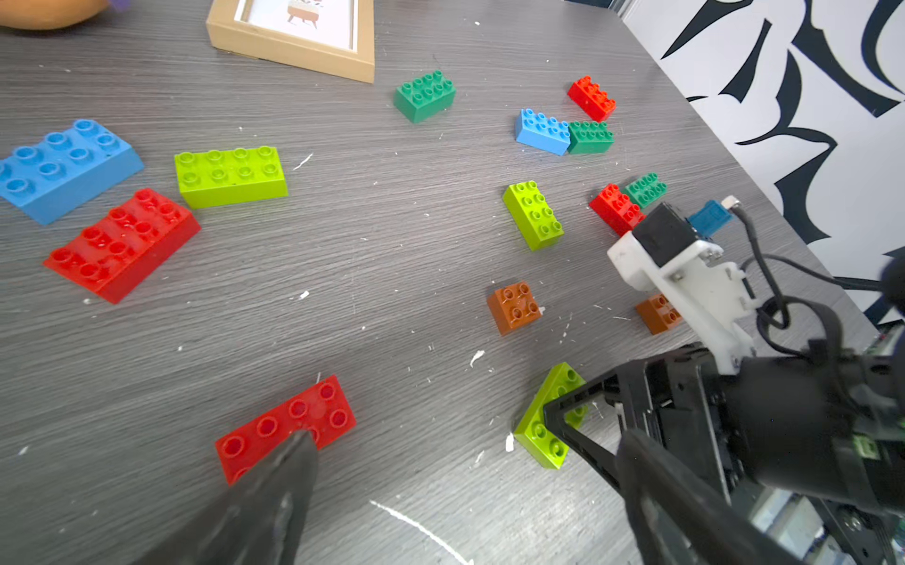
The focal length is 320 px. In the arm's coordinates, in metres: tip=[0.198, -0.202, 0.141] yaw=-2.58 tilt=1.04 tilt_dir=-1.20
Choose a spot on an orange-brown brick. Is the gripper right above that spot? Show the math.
Orange-brown brick: pixel (514, 307)
Where the gripper would land: (396, 462)
Offset right in the image ≈ 0.080 m
Offset up in the image ≈ 0.103 m
Image right, in the arm's axes = (cos(yaw), sin(yaw)) = (cos(-2.58), sin(-2.58)) = (-0.846, -0.533)
Image up, in the arm's axes = (-sin(yaw), cos(yaw)) = (0.533, -0.846)
Move = offset right * image right + offset up * image up = 0.080 * (-0.846, -0.533) + 0.103 * (0.533, -0.846) = (-0.013, -0.130) m
New position = tip + move = (0.198, -0.202) + (-0.013, -0.130) = (0.185, -0.332) m
Length of the move = sqrt((-0.013)^2 + (-0.130)^2) = 0.131 m
Lined up (within 0.02 m)? 0.131 >= 0.02, so no
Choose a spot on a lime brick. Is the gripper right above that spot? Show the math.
Lime brick: pixel (240, 175)
Where the gripper would land: (396, 462)
Offset right in the image ≈ -0.134 m
Offset up in the image ≈ 0.167 m
Image right, in the arm's axes = (cos(yaw), sin(yaw)) = (cos(-2.58), sin(-2.58)) = (-0.846, -0.533)
Image up, in the arm's axes = (-sin(yaw), cos(yaw)) = (0.533, -0.846)
Move = offset right * image right + offset up * image up = -0.134 * (-0.846, -0.533) + 0.167 * (0.533, -0.846) = (0.202, -0.070) m
New position = tip + move = (0.198, -0.202) + (0.202, -0.070) = (0.400, -0.272) m
Length of the move = sqrt(0.202^2 + (-0.070)^2) = 0.214 m
Lined up (within 0.02 m)? 0.214 >= 0.02, so no
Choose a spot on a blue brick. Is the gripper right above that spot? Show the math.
Blue brick: pixel (542, 132)
Where the gripper would land: (396, 462)
Offset right in the image ≈ 0.131 m
Offset up in the image ≈ 0.316 m
Image right, in the arm's axes = (cos(yaw), sin(yaw)) = (cos(-2.58), sin(-2.58)) = (-0.846, -0.533)
Image up, in the arm's axes = (-sin(yaw), cos(yaw)) = (0.533, -0.846)
Move = offset right * image right + offset up * image up = 0.131 * (-0.846, -0.533) + 0.316 * (0.533, -0.846) = (0.058, -0.337) m
New position = tip + move = (0.198, -0.202) + (0.058, -0.337) = (0.256, -0.539) m
Length of the move = sqrt(0.058^2 + (-0.337)^2) = 0.342 m
Lined up (within 0.02 m)? 0.342 >= 0.02, so no
